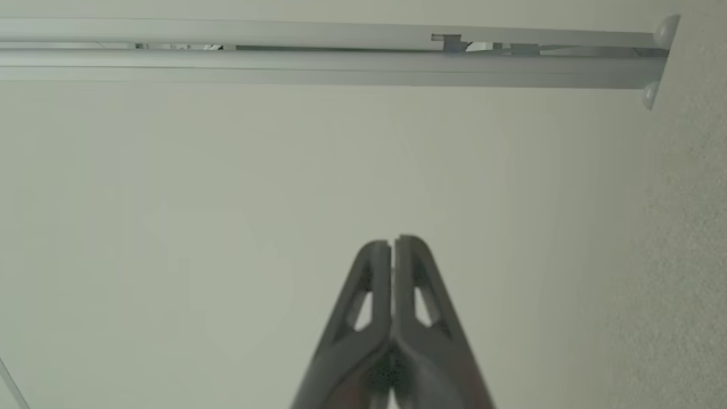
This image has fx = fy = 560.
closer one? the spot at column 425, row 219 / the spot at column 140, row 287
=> The spot at column 425, row 219.
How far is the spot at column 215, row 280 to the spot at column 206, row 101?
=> 0.308 m.
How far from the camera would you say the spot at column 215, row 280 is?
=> 0.904 m.
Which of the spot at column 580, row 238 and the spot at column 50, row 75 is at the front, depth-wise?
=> The spot at column 50, row 75.
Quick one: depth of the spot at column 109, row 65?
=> 0.680 m.
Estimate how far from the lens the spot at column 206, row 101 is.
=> 0.732 m.
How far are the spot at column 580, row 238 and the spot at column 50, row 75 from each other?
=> 0.722 m.
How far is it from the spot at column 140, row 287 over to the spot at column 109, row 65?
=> 0.393 m.
